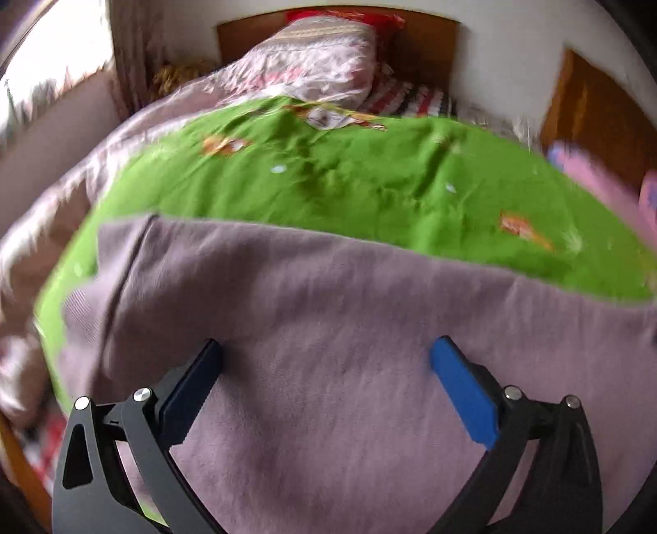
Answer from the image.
Input: camera to pixel (233, 190) distance pls
Output: 170 mm.
Input: How far is pixel (301, 206) from where the picture was taken?
Output: 162 mm.
Input: What distance is pixel (384, 273) from the camera at?
Output: 118 mm.
Input: How far into the scene is pixel (240, 178), counting from the camera?
Output: 177 mm.
Input: How far does pixel (485, 359) lie from the point of view of this shot?
Output: 100 mm.
Input: Of pixel (217, 82) and pixel (404, 167), which has the smaller depth?
Output: Pixel (404, 167).
